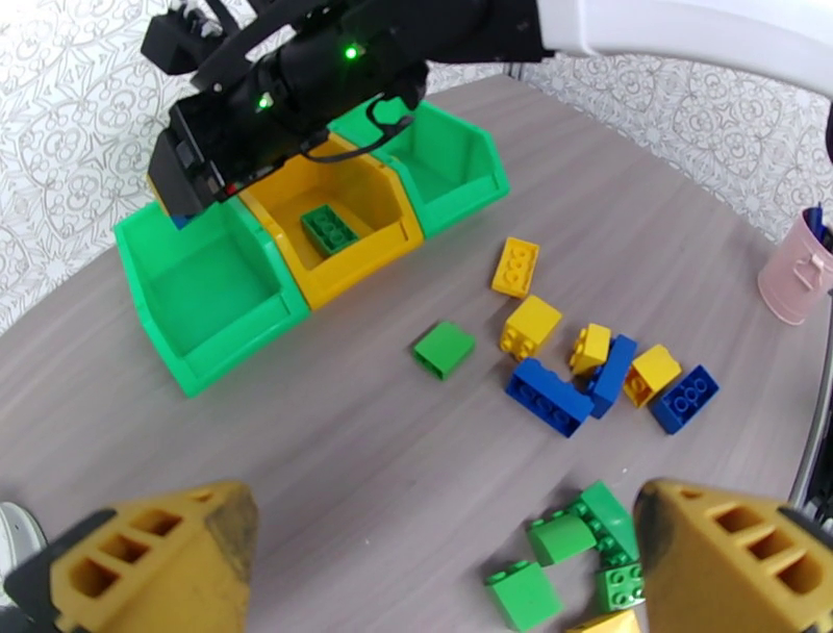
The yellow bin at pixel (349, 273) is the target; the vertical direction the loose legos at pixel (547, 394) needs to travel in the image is up.
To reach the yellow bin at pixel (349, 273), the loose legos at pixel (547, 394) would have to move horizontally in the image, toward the left.
